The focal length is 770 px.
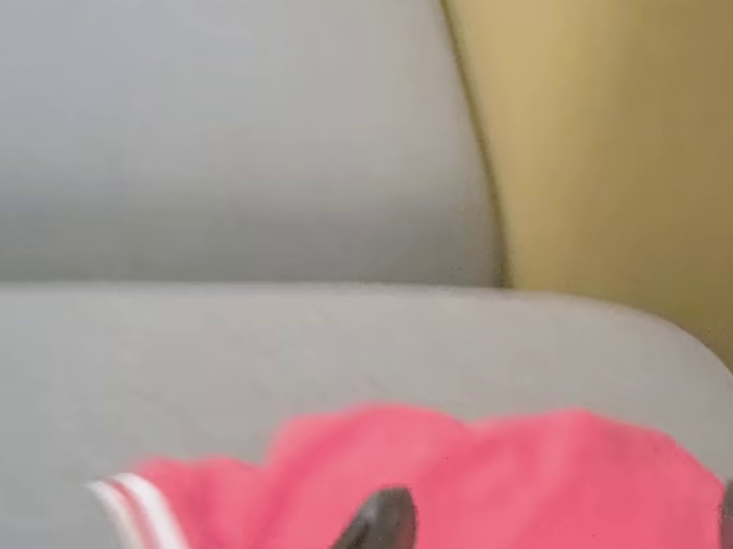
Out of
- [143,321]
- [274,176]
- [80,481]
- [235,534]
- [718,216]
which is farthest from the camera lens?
[274,176]

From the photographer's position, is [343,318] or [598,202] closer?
[343,318]

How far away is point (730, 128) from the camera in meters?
0.403

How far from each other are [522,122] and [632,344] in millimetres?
180

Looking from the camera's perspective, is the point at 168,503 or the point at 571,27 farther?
the point at 571,27

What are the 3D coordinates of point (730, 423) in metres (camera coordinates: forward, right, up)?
(0.364, 0.185, -0.072)

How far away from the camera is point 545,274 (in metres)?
0.513

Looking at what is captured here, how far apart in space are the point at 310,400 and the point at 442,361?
0.067 metres

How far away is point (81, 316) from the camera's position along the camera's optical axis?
37.1 cm

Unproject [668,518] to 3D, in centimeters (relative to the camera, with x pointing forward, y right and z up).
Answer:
(22.1, 9.3, -7.5)

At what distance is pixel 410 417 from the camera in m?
0.256

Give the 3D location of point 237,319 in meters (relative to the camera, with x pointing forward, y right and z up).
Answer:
(0.376, -0.057, -0.022)

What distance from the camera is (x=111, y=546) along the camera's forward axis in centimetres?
26.9

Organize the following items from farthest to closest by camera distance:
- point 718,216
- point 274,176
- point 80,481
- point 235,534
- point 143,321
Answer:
point 274,176
point 718,216
point 143,321
point 80,481
point 235,534

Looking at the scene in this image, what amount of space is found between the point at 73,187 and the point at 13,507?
24.1cm

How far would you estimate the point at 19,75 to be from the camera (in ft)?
1.726

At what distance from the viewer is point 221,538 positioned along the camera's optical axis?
23.0 cm

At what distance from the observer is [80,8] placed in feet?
1.895

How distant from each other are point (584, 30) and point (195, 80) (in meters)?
0.243

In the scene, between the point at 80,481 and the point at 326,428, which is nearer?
the point at 326,428

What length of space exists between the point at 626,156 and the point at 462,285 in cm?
15.1

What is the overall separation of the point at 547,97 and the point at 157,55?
0.799 ft

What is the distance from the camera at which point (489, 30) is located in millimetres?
588
